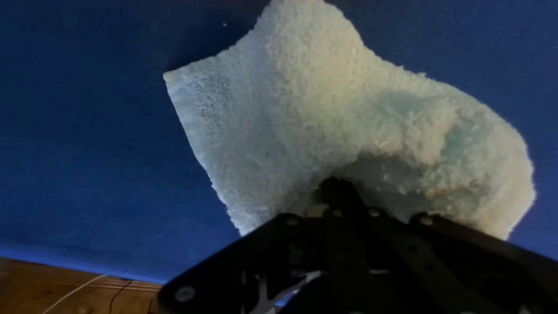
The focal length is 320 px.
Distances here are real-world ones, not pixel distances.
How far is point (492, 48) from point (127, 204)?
281 millimetres

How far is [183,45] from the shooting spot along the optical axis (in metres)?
0.192

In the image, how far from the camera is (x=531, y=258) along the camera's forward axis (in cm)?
9.8

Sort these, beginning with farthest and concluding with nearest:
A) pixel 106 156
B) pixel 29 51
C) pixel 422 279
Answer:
pixel 106 156
pixel 29 51
pixel 422 279

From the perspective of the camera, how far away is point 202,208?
23.6 centimetres

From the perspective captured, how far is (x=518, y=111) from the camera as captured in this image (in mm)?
252

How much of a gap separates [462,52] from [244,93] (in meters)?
0.157

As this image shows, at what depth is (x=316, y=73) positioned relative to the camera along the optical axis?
0.153 meters

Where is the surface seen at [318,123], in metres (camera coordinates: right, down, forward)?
(0.017, -0.017, 0.150)

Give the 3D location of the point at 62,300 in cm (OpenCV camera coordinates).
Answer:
(-74.5, 48.1, 109.1)

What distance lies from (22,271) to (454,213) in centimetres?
147.8

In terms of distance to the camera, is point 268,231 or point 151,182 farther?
point 151,182

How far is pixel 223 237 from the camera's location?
0.249 meters

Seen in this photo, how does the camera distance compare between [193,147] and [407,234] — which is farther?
[193,147]

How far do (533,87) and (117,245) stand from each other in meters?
0.336

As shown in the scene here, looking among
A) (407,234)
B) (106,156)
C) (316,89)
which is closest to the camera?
(407,234)

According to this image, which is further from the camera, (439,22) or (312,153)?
(439,22)

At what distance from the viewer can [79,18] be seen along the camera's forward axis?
0.584 feet

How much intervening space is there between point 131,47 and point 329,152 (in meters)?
0.133

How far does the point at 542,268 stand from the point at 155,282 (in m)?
0.252

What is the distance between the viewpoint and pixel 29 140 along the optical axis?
0.197 m

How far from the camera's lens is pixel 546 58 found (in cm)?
23.7

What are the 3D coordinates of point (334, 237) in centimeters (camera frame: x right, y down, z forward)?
(1.7, 2.5, 10.4)
